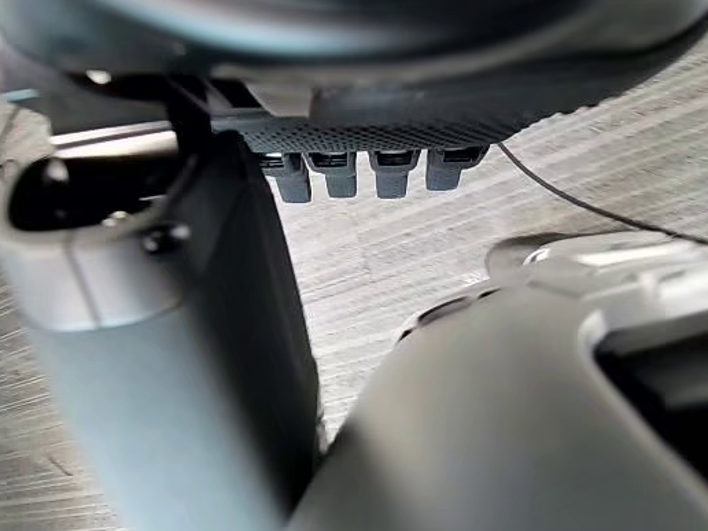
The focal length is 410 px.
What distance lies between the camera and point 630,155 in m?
0.531

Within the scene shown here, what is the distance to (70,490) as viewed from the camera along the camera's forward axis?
957 mm

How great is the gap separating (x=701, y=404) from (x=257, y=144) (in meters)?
0.109

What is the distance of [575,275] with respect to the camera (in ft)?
0.556

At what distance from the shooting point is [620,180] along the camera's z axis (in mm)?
537

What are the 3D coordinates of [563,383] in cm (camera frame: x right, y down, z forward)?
(4.4, 2.5, 8.7)

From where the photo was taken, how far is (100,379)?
0.159ft

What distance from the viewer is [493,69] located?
0.162ft

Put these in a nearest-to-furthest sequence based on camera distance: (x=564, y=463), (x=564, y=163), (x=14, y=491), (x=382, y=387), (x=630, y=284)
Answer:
(x=564, y=463), (x=382, y=387), (x=630, y=284), (x=564, y=163), (x=14, y=491)

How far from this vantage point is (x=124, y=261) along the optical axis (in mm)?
44

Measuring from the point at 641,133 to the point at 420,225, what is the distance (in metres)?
0.316

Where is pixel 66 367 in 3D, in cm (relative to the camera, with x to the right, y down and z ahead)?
(-3.2, 1.1, 4.8)

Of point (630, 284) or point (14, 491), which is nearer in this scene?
point (630, 284)

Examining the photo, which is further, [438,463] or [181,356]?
[438,463]

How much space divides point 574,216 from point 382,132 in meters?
0.566

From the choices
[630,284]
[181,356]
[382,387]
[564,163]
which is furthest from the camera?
[564,163]

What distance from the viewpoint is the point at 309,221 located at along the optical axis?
0.715 metres

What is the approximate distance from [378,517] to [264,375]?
1.11 inches

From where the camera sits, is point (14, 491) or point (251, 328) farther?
point (14, 491)

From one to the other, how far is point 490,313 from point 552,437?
46 mm

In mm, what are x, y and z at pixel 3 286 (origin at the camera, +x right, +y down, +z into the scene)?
(-832, 48, 1005)

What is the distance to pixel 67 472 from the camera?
3.140 feet

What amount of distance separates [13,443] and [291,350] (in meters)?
1.337
